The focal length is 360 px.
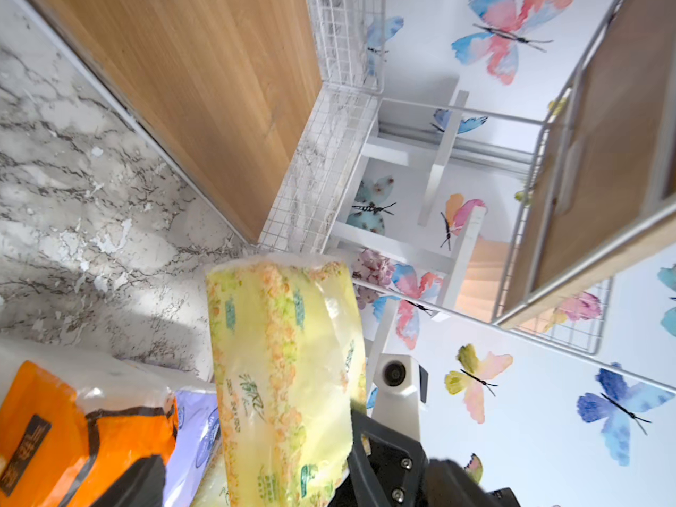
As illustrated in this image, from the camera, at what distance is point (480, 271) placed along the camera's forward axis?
0.551 meters

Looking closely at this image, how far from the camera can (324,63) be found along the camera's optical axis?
432 mm

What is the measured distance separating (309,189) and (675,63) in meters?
0.388

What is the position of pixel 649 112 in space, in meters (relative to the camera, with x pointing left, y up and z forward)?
(-0.128, 0.054, 0.170)

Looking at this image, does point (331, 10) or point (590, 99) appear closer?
point (590, 99)

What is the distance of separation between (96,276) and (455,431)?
62.1cm

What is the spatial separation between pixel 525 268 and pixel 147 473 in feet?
0.905

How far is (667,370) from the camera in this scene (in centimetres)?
63.1

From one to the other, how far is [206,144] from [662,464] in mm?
779

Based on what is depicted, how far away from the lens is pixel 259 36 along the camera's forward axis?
0.271 metres

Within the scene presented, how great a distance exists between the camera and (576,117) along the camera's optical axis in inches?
11.29

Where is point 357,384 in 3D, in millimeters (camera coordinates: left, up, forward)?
(-10, -69, 198)

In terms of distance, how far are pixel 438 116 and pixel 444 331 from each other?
1.233ft

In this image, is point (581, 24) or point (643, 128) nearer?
point (643, 128)

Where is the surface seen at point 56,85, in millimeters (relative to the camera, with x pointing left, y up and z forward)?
(127, 71, 150)

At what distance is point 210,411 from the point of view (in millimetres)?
268

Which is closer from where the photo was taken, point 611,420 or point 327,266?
point 327,266

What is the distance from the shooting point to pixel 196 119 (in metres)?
0.228

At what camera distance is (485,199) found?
74.5 cm

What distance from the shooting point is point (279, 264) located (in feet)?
0.557

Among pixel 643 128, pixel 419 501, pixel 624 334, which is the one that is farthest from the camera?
pixel 624 334

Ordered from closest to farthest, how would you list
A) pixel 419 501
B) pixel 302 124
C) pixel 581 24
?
pixel 419 501 < pixel 302 124 < pixel 581 24

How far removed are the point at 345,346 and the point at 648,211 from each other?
5.06 inches
